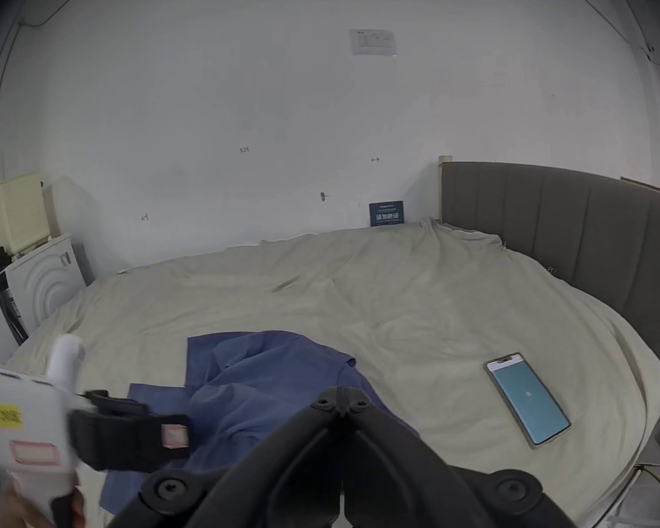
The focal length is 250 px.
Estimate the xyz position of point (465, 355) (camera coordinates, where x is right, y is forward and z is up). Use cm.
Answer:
(22.4, 34.5, -14.9)

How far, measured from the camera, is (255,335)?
0.446 meters

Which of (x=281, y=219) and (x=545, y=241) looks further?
(x=281, y=219)

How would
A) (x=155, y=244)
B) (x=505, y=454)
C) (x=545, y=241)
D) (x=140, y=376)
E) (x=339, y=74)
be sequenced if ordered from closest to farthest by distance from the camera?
(x=505, y=454)
(x=140, y=376)
(x=545, y=241)
(x=339, y=74)
(x=155, y=244)

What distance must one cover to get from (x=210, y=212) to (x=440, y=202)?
45.14 inches

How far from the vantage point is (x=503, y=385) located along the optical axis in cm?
27.0

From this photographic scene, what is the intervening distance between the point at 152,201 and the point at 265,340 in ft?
3.778

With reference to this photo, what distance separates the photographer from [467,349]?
1.174 feet

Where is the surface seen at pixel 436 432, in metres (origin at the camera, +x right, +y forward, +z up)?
(0.133, 0.240, -0.210)

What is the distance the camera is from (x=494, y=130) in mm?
1064

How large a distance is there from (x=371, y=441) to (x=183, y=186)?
133.6 centimetres

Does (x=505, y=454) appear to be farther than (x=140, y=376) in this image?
No

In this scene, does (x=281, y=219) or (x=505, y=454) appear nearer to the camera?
(x=505, y=454)

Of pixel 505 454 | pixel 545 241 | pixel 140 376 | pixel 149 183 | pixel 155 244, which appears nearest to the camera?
pixel 505 454

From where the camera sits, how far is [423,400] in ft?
0.954

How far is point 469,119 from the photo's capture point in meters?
1.045

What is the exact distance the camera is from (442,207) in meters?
1.085

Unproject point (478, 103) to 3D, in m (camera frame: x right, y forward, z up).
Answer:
(0.796, 1.008, 0.902)

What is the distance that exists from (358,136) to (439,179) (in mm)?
459

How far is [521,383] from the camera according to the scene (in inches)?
10.30

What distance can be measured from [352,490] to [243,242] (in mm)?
1229

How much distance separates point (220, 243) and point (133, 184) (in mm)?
633

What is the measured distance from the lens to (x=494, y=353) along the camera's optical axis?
0.332 m
